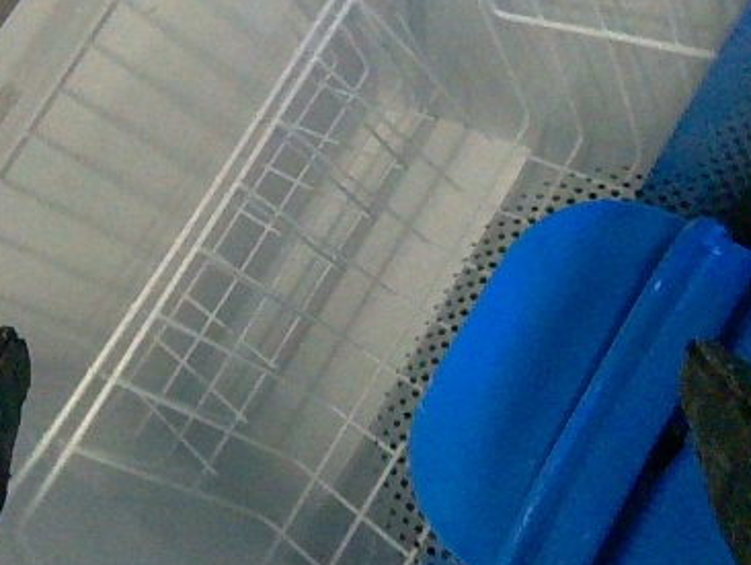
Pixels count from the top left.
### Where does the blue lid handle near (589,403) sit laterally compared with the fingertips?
4.4 cm to the right

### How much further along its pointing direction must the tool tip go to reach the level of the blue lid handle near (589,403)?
about 2.6 cm

